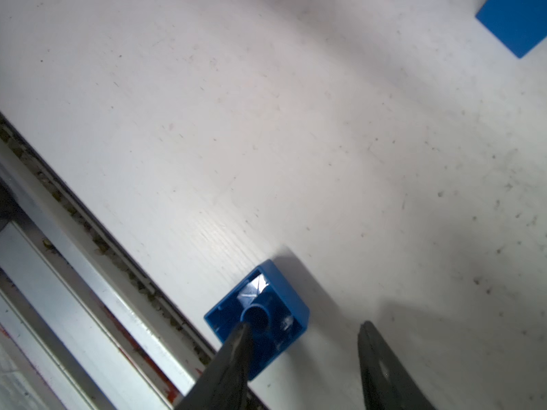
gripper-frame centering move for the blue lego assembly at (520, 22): Right: 10cm / up: 11cm.
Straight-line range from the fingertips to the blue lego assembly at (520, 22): 16cm.
